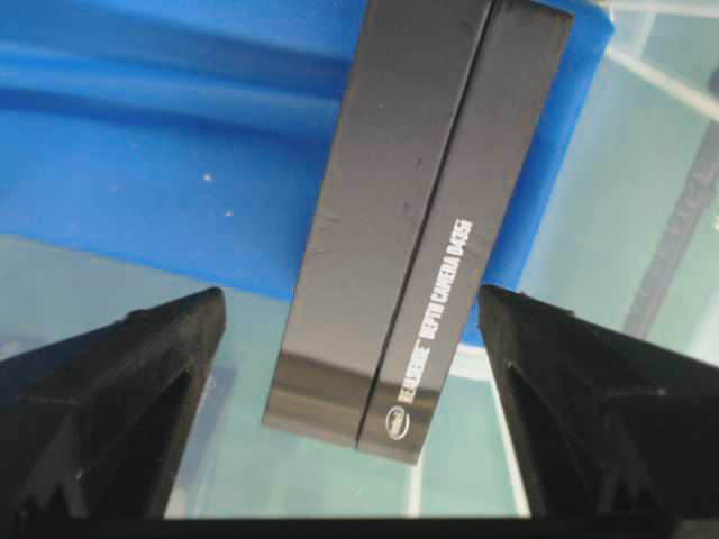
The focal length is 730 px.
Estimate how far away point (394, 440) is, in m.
0.23
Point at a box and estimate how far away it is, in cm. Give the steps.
Position in the image: (416, 213)
Opposite edges: (321, 193), (496, 239)
Size in the image = sqrt((496 - 321)^2 + (239 - 193)^2) = 181 px
Physical size ≈ 5.1 cm
Depth = focal length * physical size / size in the image = 730 * 5.1 / 181 = 20.6 cm
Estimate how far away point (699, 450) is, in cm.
8.0
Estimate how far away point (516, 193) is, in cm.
28.5
